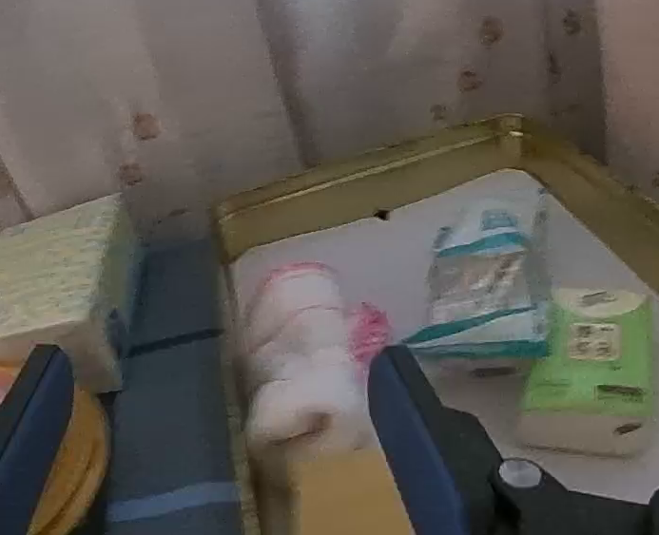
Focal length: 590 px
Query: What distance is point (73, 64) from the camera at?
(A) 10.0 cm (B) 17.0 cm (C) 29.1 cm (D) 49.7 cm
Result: C
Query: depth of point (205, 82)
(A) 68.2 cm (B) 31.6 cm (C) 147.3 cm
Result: B
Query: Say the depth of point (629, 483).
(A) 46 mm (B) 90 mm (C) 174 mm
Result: C
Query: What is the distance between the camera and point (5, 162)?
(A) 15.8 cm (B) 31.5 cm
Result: B
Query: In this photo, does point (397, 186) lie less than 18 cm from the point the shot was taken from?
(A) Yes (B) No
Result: B
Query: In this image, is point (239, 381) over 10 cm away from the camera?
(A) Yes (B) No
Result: A
